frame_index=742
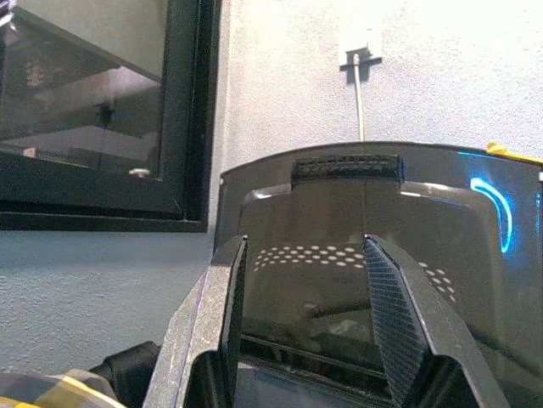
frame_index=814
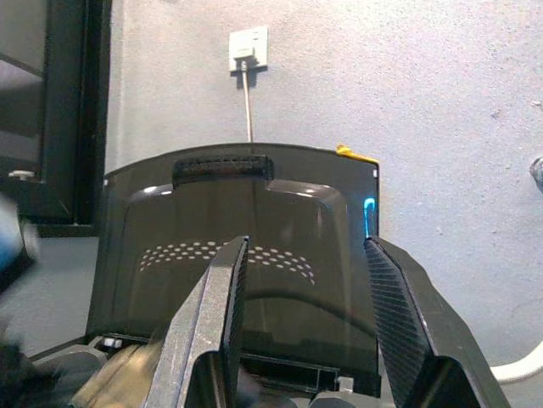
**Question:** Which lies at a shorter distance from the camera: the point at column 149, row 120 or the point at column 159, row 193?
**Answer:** The point at column 159, row 193

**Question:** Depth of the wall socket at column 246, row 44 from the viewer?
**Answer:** 66.2 centimeters

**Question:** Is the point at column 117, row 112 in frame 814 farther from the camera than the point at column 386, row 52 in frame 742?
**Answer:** Yes

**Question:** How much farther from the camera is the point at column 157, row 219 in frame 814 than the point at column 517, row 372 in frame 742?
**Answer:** 15.7 centimeters

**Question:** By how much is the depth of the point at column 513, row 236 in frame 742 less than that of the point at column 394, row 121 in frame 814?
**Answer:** 23.2 centimeters

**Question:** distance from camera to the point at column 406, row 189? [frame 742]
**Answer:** 38.5 centimeters

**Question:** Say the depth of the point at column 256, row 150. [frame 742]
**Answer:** 71.9 centimeters

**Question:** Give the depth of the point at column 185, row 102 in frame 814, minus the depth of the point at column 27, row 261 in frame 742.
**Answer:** 25.2 centimeters

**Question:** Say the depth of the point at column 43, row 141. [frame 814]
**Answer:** 62.6 centimeters

